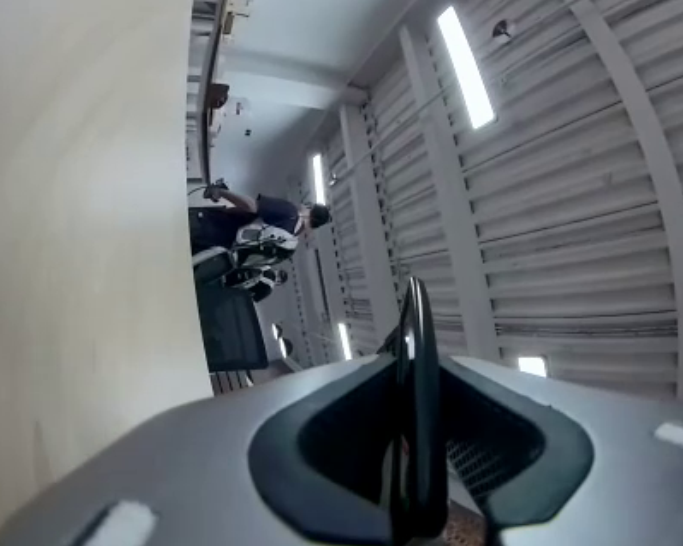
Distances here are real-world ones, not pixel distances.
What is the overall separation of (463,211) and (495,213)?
1.099 ft

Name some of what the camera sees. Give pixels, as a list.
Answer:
- calculator (418, 380)

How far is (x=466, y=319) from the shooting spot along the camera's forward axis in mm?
2308

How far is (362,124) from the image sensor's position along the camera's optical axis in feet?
12.402

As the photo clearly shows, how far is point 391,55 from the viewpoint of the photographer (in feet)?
9.266

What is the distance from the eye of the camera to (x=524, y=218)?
1.808 meters

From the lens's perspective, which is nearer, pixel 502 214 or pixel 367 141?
pixel 502 214

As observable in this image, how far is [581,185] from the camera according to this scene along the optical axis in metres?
1.306

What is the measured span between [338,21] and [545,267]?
11.818 ft

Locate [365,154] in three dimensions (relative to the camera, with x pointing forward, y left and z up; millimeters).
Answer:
(3533, -299, 1726)

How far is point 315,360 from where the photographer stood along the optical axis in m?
5.218

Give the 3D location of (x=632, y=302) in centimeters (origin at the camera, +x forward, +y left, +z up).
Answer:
(111.2, -199.5, -31.3)

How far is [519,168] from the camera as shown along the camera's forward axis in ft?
5.727

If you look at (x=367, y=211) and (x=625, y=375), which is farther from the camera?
(x=367, y=211)

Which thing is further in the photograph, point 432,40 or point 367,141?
point 367,141

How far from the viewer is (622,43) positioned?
26.01 inches

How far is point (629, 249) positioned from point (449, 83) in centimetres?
247.3

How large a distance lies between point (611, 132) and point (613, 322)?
144.9cm
